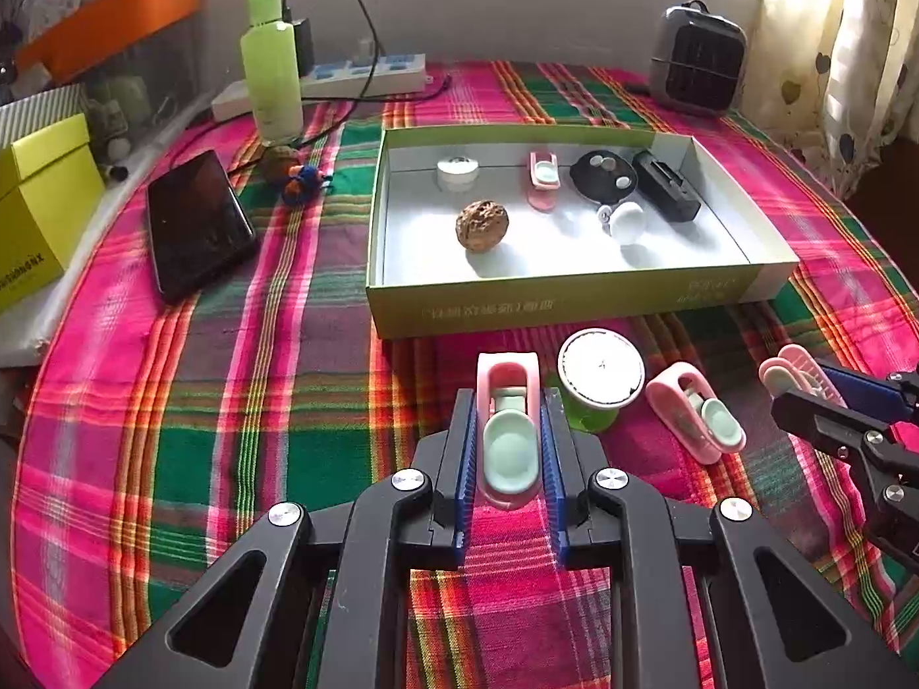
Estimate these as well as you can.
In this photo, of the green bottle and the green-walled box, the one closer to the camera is the green-walled box.
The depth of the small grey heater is 0.37 metres.
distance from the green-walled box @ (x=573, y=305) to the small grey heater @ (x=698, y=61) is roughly 0.39 metres
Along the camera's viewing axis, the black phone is 0.21 metres out.
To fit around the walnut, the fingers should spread 0.03 metres.
